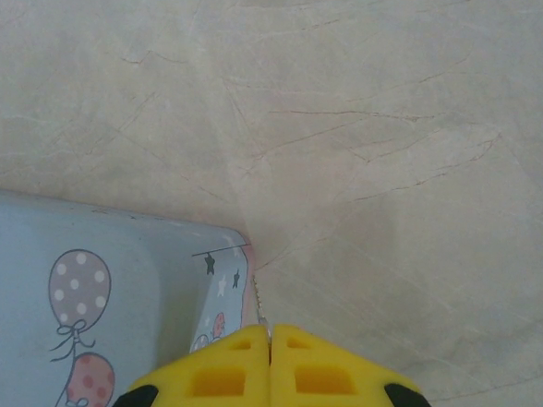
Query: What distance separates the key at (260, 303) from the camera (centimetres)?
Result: approximately 14.3 centimetres
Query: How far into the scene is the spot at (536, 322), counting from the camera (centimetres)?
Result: approximately 12.2 centimetres
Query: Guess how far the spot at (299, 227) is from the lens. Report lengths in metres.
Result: approximately 0.141 metres
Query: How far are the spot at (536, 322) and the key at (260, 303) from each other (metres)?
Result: approximately 0.096 metres
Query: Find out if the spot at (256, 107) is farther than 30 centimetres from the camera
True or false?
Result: false
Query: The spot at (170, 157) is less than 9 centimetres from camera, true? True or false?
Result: false
